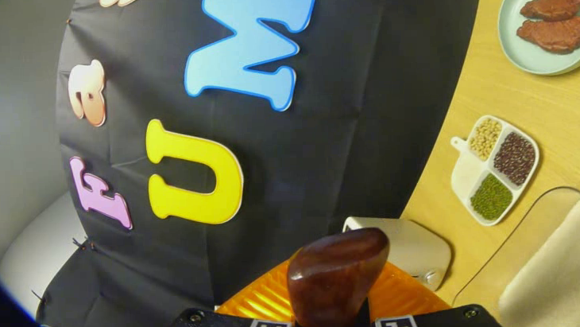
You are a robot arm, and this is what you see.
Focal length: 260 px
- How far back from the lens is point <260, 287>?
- Roughly 10.3 centimetres from the viewpoint.
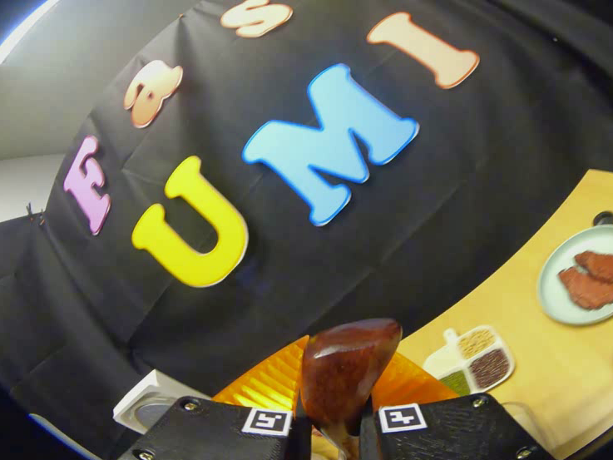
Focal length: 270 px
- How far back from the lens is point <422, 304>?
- Roughly 61.1 centimetres from the viewpoint.
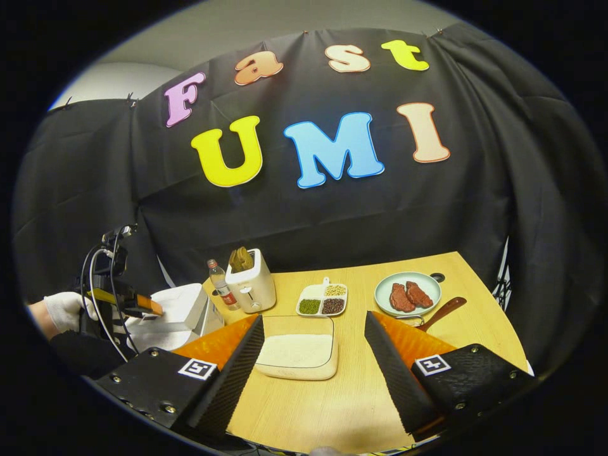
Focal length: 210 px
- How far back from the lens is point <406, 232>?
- Roughly 78.0 centimetres from the viewpoint.
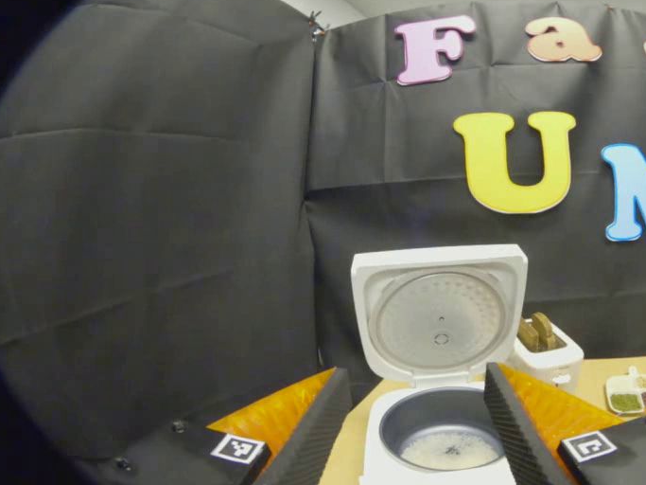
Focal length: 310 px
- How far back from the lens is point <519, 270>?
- Roughly 35.9 centimetres from the viewpoint.
